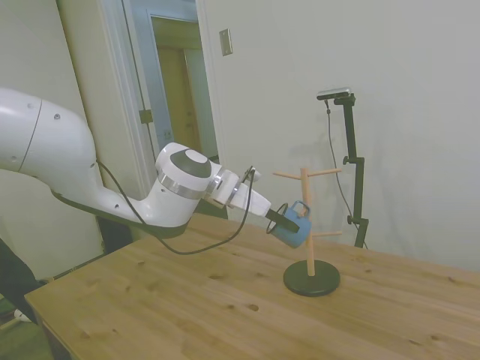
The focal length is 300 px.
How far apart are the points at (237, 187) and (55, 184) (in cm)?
31.2
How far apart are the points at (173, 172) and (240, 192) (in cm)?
13.6
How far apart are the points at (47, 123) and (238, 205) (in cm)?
34.1
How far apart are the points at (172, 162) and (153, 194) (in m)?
0.076
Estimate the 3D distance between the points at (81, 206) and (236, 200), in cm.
27.3
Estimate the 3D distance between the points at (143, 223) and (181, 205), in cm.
7.8
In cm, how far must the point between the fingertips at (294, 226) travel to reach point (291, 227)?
1.3
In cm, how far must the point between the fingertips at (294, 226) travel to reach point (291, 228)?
1.3
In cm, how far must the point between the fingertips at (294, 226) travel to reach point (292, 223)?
1.4
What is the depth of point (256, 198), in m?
0.585
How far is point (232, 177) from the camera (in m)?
0.597
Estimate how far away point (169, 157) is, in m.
0.561
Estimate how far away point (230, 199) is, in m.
0.596
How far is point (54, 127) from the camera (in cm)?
39.8
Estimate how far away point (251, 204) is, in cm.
58.3
